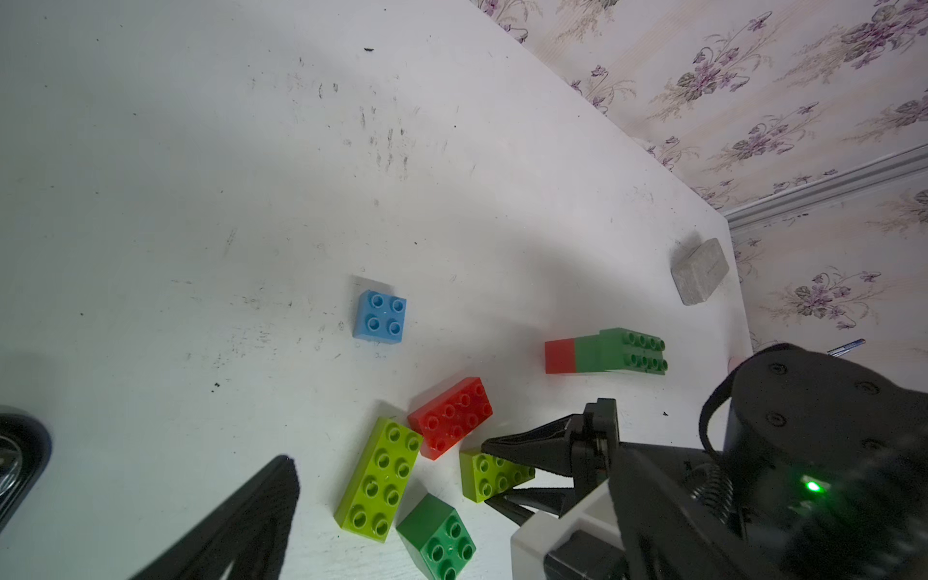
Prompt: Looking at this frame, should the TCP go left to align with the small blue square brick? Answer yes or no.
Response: Yes

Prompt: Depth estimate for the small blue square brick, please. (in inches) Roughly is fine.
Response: 9

